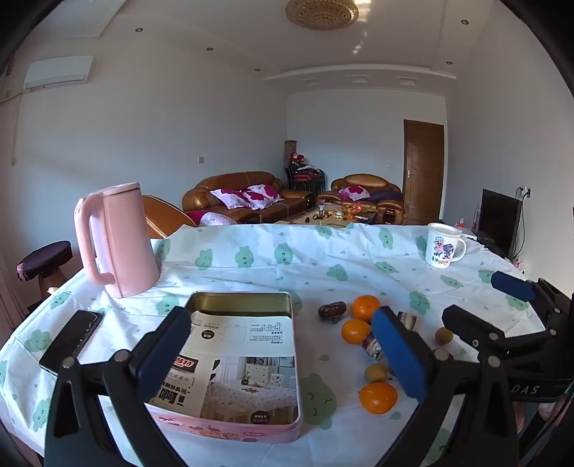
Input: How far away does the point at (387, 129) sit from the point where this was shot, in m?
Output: Roughly 3.610 m.
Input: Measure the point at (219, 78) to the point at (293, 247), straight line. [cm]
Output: Straight line: 352.0 cm.
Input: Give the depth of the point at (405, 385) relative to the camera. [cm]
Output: Maybe 6.6 cm.
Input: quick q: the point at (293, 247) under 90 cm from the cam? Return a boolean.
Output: True
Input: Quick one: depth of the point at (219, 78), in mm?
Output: Somewhere near 2631 mm.
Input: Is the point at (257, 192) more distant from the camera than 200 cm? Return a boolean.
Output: True
